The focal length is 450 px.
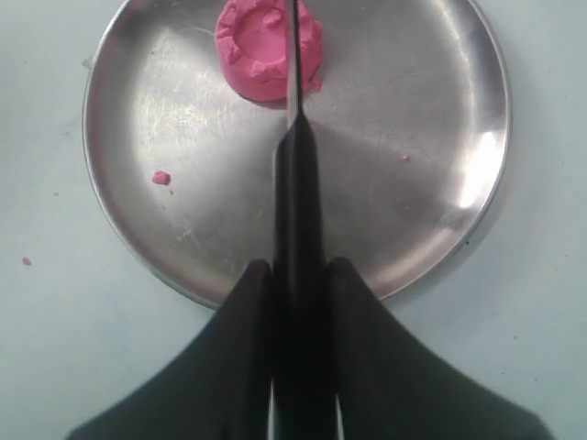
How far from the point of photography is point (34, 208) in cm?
29.9

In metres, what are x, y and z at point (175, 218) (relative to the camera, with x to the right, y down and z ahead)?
(-0.073, 0.013, 0.284)

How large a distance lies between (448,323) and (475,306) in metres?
0.018

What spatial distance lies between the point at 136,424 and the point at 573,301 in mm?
272

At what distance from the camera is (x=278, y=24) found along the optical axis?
0.290 metres

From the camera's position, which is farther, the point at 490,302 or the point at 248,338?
the point at 490,302

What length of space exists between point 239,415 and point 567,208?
0.901 ft

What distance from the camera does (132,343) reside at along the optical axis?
270mm

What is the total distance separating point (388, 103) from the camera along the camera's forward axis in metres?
0.296

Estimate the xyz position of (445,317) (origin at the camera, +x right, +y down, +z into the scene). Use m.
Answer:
(0.088, 0.069, 0.262)

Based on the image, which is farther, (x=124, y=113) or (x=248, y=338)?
(x=124, y=113)

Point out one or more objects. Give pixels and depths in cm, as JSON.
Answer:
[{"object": "steel plate", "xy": [412, 111], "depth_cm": 29.2}, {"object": "black knife", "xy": [296, 192], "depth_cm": 11.7}, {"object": "tiny pink crumb", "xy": [160, 176], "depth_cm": 28.9}, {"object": "pink dough", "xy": [265, 47], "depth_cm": 28.6}]

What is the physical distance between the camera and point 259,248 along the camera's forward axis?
27.6cm

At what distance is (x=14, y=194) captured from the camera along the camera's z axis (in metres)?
0.302

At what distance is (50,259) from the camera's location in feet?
0.947

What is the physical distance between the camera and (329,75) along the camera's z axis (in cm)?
30.4

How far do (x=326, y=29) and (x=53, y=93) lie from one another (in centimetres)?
19.6
